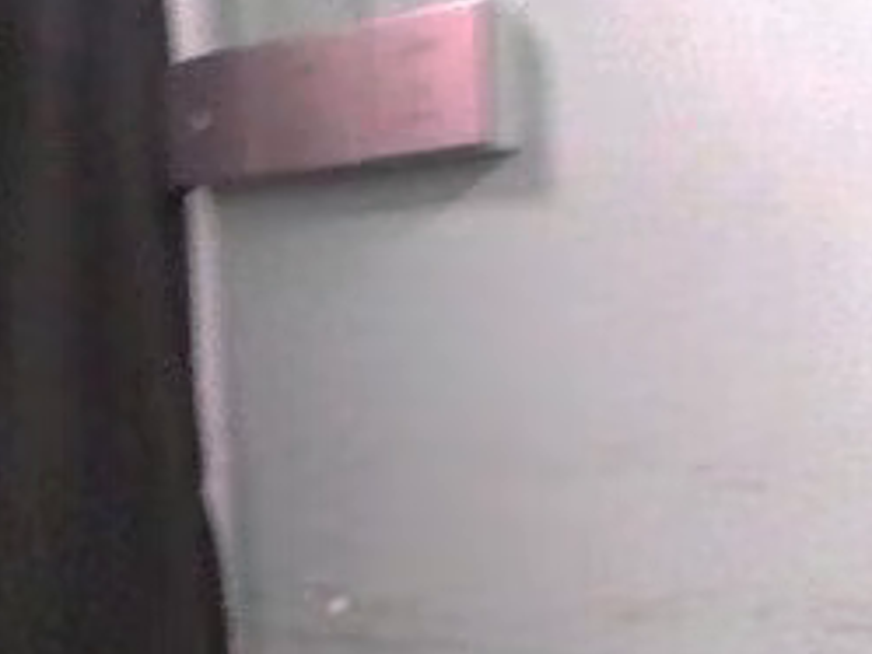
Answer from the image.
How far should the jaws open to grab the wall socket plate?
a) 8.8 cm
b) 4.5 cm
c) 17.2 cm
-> a
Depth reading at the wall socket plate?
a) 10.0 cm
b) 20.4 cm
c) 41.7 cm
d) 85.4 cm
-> d
